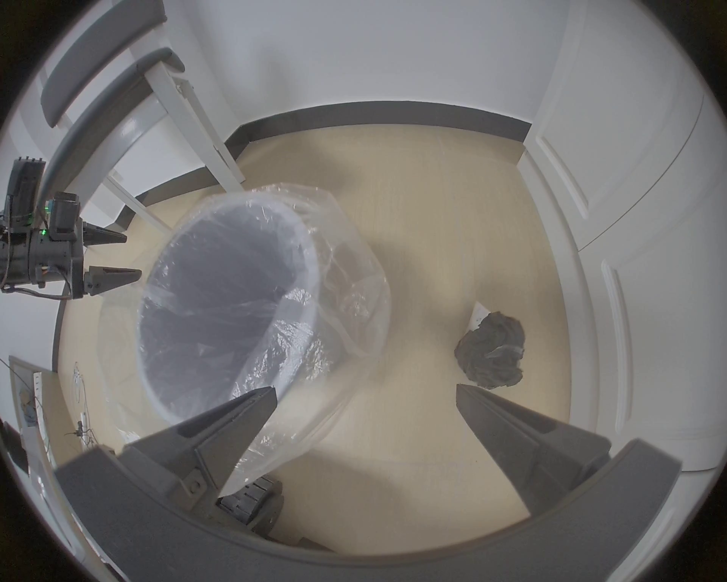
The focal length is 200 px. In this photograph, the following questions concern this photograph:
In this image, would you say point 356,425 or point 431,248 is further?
point 431,248

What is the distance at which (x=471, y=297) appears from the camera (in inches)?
14.06

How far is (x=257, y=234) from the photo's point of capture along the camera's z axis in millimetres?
203

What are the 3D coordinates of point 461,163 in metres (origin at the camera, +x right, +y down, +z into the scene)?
(0.298, -0.389, 0.495)

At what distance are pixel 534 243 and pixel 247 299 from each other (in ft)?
2.06

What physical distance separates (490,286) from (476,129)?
2.173 ft

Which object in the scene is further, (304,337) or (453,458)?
(453,458)

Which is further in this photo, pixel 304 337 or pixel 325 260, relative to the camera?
pixel 325 260

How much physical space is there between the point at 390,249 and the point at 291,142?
0.63m

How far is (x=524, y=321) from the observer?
32.8 cm

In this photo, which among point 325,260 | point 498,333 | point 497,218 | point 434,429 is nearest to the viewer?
point 325,260

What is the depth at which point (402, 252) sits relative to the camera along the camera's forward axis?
1.325 ft

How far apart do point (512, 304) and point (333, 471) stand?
0.47 metres

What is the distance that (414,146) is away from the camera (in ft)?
1.76

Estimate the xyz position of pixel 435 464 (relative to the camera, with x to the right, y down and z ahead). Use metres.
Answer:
(0.125, 0.300, 0.259)

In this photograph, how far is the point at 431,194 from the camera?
1.496ft

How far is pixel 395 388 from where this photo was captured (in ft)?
1.03

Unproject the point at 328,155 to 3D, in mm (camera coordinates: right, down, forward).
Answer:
(-113, -444, 556)

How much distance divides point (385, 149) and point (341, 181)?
206mm

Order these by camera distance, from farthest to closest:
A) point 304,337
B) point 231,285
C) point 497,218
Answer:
1. point 497,218
2. point 231,285
3. point 304,337

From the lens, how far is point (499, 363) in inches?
7.50

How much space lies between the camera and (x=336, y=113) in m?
0.58

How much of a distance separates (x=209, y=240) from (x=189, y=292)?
72 mm
